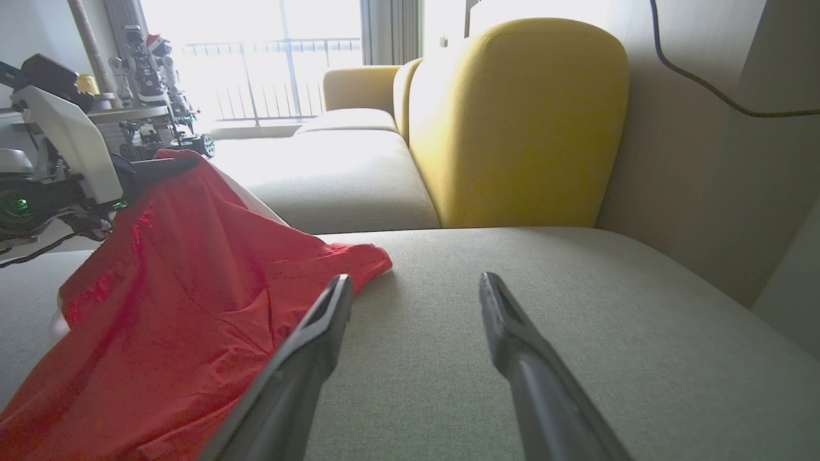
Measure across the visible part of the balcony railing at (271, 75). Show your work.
Physical span ≈ 74.5 cm
Edge pixels: (270, 41), (273, 119)
Span in pixels = √((273 - 270)² + (119 - 41)²) = 78 px
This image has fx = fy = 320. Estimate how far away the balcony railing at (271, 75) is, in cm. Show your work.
Distance from the camera = focal length × physical span / span in pixels = 320 × 74.5 / 78 = 305.6 cm
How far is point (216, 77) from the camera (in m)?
3.182
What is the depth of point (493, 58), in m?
0.492
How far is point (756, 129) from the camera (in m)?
0.367
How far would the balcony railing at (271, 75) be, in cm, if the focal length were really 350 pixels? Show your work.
Distance from the camera = focal length × physical span / span in pixels = 350 × 74.5 / 78 = 334.3 cm
